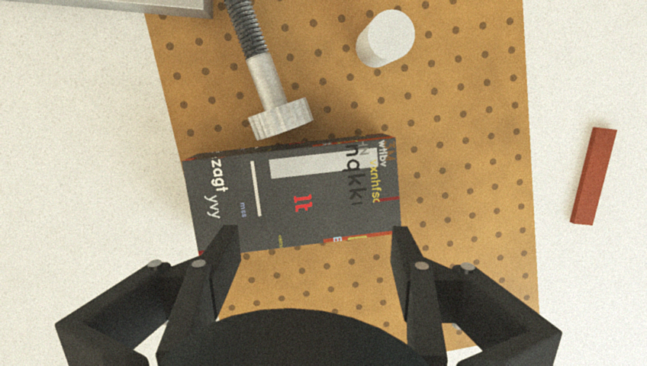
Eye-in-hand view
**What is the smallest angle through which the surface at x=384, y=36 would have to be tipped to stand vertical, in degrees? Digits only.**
90

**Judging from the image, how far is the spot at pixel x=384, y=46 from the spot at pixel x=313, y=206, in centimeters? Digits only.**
12.6

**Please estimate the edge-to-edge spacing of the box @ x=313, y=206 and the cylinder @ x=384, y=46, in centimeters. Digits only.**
5.5

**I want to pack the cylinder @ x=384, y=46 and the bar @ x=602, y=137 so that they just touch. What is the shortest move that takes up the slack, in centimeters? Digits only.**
19.4

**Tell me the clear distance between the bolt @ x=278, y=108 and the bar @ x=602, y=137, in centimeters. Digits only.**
25.3

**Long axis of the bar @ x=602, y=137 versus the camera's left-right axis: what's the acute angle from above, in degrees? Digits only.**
83

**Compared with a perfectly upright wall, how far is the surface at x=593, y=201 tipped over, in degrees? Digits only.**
90

